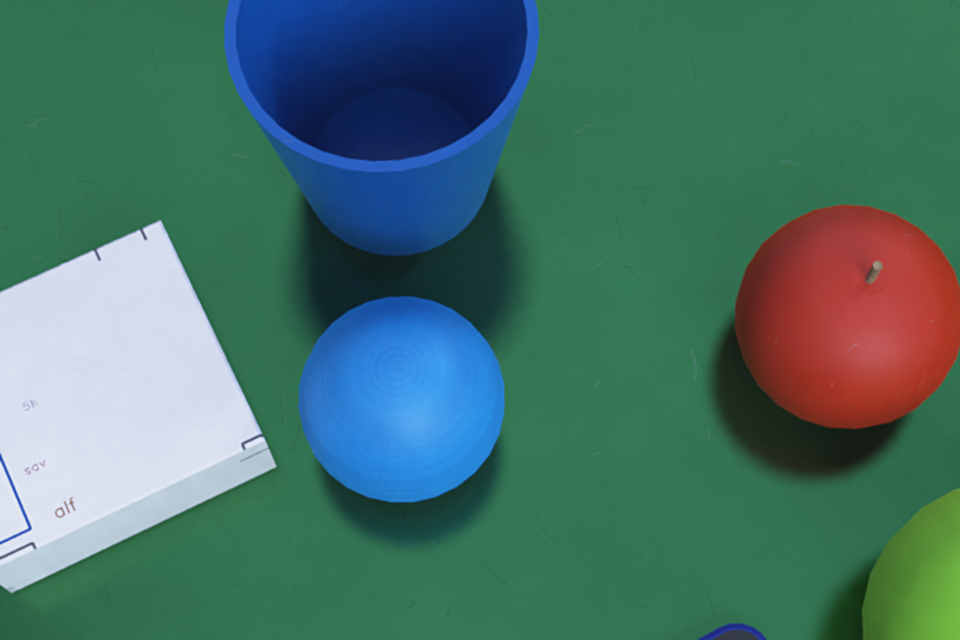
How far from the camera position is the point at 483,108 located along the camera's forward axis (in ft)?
1.688

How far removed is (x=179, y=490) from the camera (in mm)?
476

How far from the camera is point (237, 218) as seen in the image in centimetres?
52.6

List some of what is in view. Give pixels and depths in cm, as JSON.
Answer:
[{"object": "cup", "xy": [385, 106], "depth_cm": 53.5}]

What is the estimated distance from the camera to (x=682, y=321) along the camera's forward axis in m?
0.515

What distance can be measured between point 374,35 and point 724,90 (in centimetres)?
11.2

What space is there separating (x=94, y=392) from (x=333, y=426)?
71mm

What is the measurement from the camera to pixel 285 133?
440 millimetres

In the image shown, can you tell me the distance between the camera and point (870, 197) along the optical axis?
1.734 feet

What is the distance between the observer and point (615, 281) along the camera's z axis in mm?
519

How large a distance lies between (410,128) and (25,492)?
16.0 centimetres

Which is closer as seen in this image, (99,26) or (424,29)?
(424,29)

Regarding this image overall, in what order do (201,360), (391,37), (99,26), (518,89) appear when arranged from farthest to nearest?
(99,26) → (391,37) → (201,360) → (518,89)

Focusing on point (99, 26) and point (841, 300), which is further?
point (99, 26)

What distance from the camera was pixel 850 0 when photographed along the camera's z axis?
552 mm

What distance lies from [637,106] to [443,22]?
7.3 centimetres

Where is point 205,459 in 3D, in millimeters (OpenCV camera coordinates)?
(-75, 38, 470)

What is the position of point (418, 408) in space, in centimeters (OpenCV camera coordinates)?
(-1.6, 2.3, 44.9)
